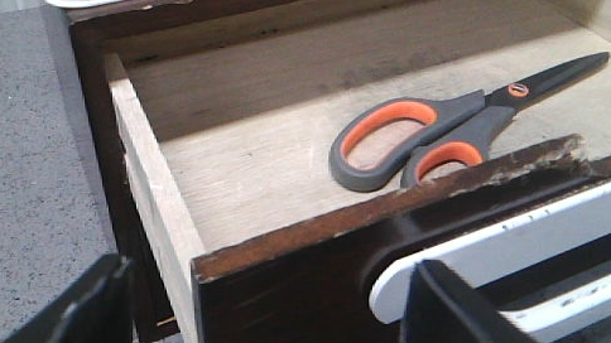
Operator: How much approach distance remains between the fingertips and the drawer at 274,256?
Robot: Around 5.1 cm.
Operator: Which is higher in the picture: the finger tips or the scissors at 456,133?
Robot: The scissors at 456,133.
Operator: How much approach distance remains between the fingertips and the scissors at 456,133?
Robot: Around 18.4 cm.
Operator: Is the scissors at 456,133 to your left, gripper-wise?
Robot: No.
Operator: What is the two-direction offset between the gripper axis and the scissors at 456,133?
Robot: Right 9.3 cm; down 3.9 cm.
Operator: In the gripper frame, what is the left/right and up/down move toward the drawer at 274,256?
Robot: Right 0.2 cm; down 2.3 cm.
